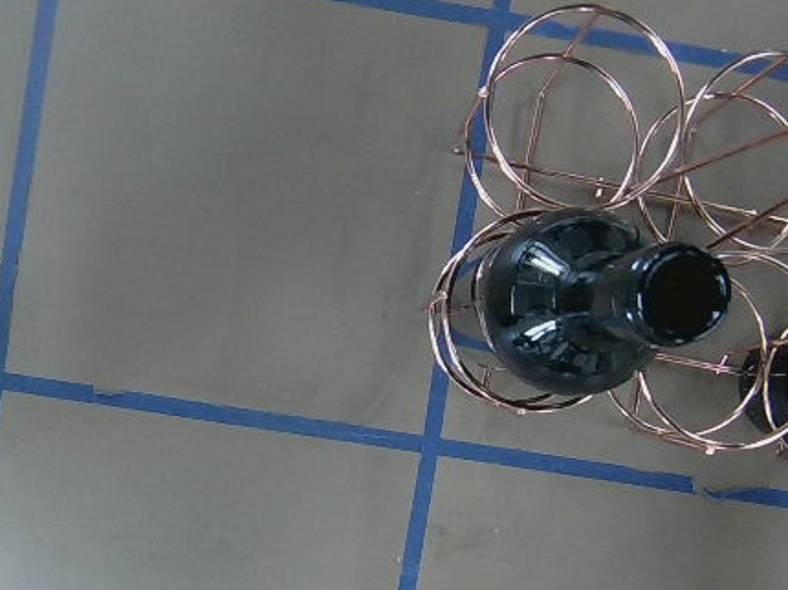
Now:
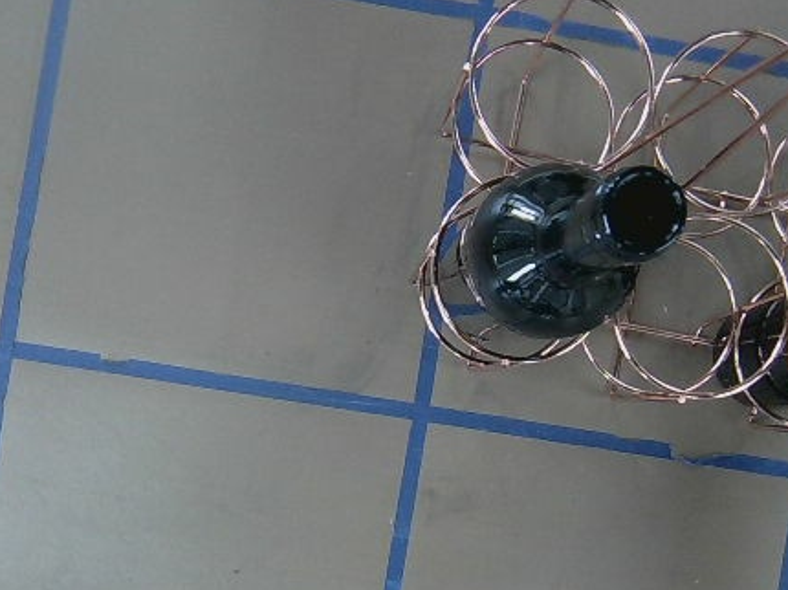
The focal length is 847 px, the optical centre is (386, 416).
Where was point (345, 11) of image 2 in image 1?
[350, 19]
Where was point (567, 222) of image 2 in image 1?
[594, 286]
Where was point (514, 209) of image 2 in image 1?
[534, 259]
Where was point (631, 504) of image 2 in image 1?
[650, 540]
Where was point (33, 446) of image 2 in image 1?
[26, 482]
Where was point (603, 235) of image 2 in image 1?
[635, 315]
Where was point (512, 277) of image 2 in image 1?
[529, 332]
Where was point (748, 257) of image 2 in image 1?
[778, 285]
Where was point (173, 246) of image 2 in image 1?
[169, 271]
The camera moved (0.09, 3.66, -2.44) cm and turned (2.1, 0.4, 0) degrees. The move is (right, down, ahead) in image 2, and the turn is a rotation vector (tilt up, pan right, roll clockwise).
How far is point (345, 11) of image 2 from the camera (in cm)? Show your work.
In image 1: (350, 19)
Lens distortion: small
Without the rotation = (350, 19) rotated by (-2.1, -0.4, 0) degrees = (345, 56)
Disparity in y = 56 - 11 = 45 px
Pixels from centre = 56 - 416 = -360 px
Depth = (focal length * move down - pixels from centre * move ahead) / disparity = (847 * 3.66 - (-360) * (-2.44)) / 45 = (3100.02 - 878.4) / 45 = 2221.62 / 45 = 49.4 cm
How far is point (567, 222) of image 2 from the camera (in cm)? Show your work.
In image 1: (594, 286)
Lens distortion: small
Without the rotation = (594, 286) rotated by (-2.1, -0.4, 0) degrees = (587, 318)
Disparity in y = 318 - 222 = 96 px
Pixels from centre = 318 - 416 = -98 px
Depth = (focal length * move down - pixels from centre * move ahead) / disparity = (847 * 3.66 - (-98) * (-2.44)) / 96 = (3100.02 - 239.12) / 96 = 2860.9 / 96 = 29.8 cm
